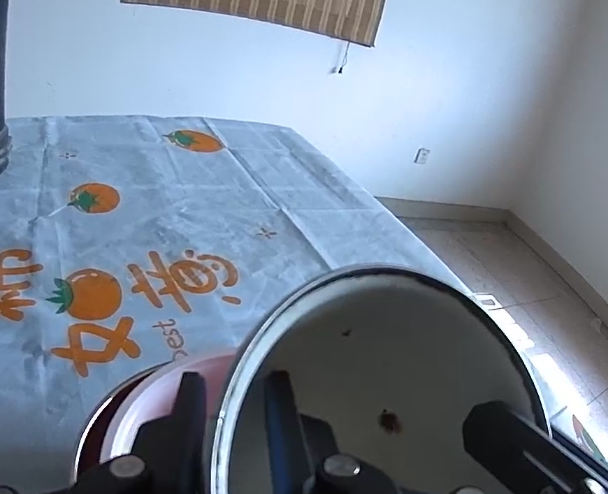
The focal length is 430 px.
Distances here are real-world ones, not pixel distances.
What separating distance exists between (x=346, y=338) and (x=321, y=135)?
6.818 ft

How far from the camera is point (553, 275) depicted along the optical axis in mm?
2857

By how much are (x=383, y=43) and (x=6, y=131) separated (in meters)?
1.958

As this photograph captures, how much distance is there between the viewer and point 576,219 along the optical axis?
2.750m

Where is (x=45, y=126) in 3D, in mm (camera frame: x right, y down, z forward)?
(-362, -181, 514)

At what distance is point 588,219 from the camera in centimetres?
266.5

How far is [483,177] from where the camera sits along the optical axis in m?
2.888

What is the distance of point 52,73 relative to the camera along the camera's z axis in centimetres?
136.0

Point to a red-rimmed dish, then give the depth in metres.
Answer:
[126,418], 0.156 metres

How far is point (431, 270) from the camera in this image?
0.473 metres

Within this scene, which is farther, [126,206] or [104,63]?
[104,63]

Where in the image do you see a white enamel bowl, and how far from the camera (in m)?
(388, 379), 0.135 m

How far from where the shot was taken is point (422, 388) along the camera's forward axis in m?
0.134

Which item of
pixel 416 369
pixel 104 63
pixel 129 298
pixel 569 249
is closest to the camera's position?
pixel 416 369

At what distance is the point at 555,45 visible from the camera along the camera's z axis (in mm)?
2444

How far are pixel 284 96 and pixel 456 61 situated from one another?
109.4cm

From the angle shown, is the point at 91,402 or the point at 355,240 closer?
the point at 91,402

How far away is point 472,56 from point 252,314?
2479 millimetres

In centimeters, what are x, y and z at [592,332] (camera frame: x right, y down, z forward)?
(198.1, 52.0, 236.6)
